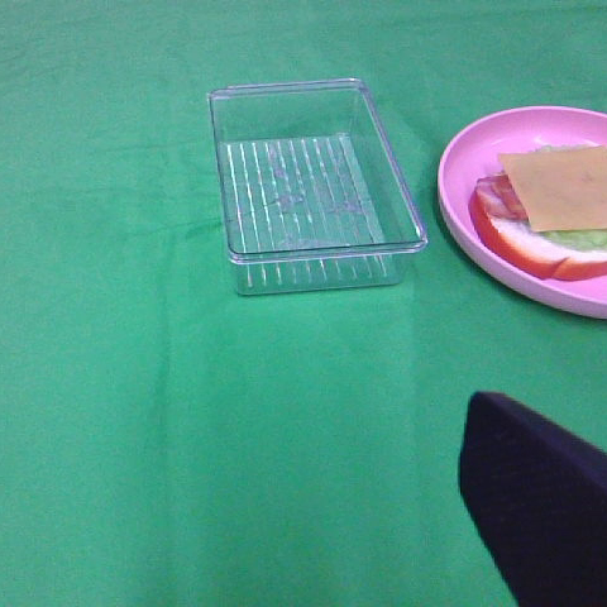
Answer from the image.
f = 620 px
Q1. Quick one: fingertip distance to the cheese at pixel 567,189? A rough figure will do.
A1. about 446 mm

